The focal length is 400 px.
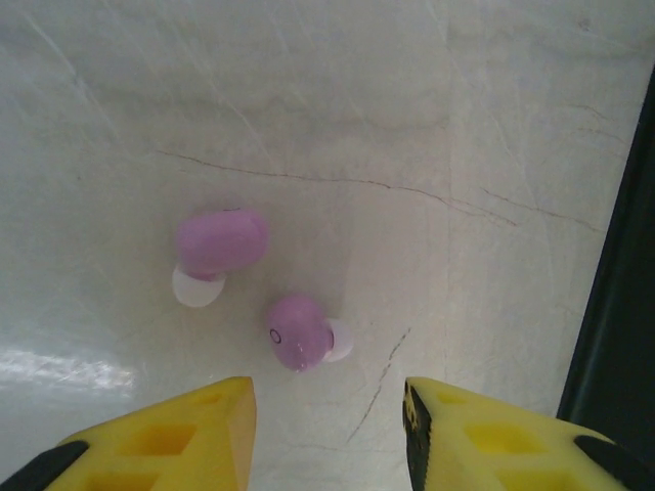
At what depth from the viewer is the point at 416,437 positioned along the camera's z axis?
0.268 ft

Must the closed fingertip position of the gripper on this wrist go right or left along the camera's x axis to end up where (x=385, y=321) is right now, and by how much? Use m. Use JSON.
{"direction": "right", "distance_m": 0.019}

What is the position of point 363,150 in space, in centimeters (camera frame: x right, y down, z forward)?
(1.1, -2.6, 11.0)

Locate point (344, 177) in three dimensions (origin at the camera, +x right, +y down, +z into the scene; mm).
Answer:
(6, -19, 111)

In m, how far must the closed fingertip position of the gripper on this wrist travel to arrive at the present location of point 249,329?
0.032

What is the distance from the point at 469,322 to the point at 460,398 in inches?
2.75

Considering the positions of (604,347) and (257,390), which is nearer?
(257,390)

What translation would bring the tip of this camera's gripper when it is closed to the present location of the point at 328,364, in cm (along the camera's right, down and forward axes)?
(0.0, 0.2, 3.3)

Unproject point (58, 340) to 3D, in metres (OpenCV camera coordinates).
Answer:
(-0.064, 0.023, 0.097)

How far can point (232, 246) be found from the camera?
0.091m

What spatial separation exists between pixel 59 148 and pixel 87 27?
2.6cm

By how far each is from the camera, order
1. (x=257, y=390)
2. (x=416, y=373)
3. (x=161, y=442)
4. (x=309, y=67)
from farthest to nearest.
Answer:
(x=416, y=373)
(x=257, y=390)
(x=309, y=67)
(x=161, y=442)

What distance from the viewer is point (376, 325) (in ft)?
0.421

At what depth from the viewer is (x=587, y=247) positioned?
15.3 cm

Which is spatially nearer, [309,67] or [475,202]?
[309,67]

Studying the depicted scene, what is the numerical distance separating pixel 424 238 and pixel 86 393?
4.07 inches

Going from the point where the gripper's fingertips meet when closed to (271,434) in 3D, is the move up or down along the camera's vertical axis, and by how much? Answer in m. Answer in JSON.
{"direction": "down", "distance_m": 0.024}

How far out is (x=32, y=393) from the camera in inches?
3.85

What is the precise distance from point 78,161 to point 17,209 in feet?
0.054

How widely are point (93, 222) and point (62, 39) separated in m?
0.038

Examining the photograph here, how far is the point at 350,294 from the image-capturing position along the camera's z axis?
0.399 ft

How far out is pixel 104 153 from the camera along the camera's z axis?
8.9 centimetres

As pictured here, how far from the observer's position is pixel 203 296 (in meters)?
0.098

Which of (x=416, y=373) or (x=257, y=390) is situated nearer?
(x=257, y=390)

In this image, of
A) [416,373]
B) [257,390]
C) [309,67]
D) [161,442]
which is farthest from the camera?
[416,373]

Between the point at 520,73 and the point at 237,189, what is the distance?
9.2cm

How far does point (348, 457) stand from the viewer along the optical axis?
0.140 m
